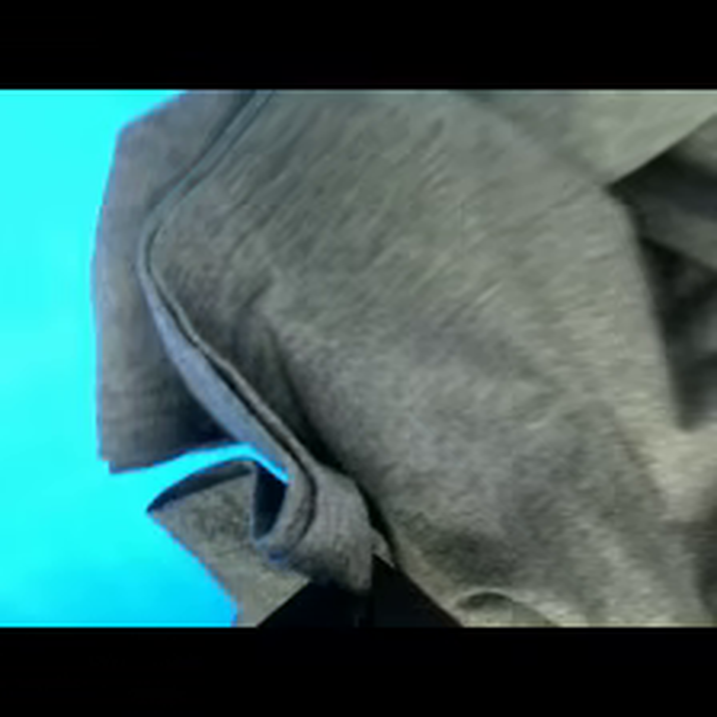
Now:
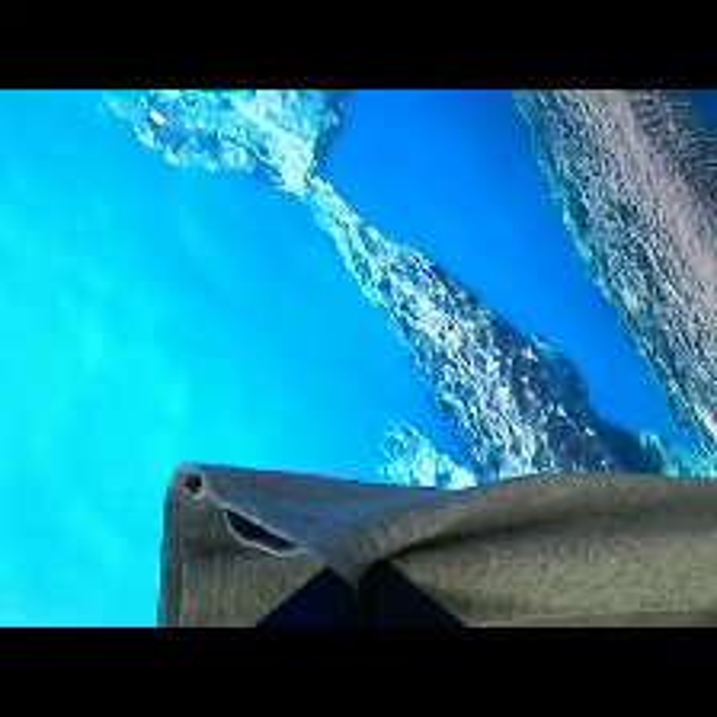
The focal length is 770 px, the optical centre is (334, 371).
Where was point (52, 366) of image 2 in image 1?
out of view
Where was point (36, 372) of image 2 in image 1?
out of view
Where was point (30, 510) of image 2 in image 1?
out of view
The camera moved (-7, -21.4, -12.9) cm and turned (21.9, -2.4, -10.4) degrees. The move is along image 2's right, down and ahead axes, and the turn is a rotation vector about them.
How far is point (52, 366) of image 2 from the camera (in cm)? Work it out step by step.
In image 1: out of view, so can't triangulate
Estimated depth ≈ 27.2 cm
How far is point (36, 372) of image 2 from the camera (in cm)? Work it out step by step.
In image 1: out of view, so can't triangulate
Estimated depth ≈ 27.0 cm
